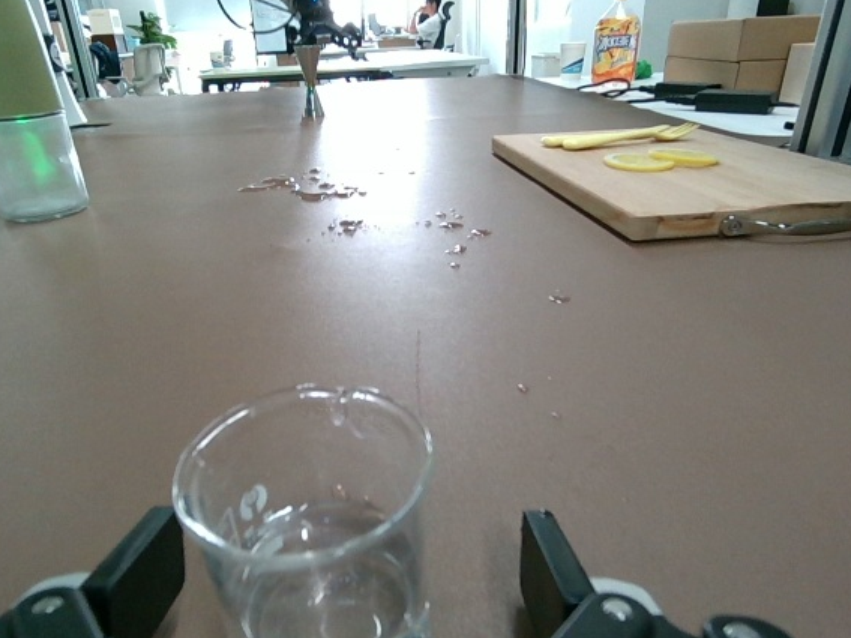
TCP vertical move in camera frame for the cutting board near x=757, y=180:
up
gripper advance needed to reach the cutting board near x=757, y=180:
290mm
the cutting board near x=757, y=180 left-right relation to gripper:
right
